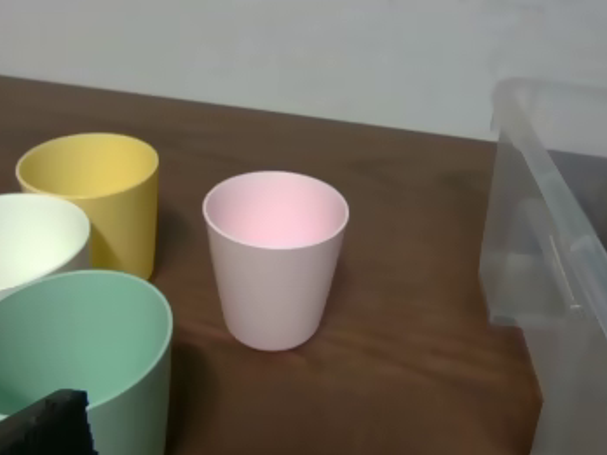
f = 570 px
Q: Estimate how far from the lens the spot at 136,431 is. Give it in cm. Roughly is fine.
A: 23 centimeters, roughly.
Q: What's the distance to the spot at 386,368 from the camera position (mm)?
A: It's roughly 327 millimeters from the lens.
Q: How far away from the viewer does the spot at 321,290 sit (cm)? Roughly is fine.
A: About 31 centimeters from the camera.
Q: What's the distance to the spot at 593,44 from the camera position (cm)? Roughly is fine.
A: The depth is 52 centimeters.
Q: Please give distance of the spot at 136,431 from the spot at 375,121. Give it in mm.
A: About 451 millimeters, straight-line.
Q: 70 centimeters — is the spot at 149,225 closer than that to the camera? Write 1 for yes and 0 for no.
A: 1
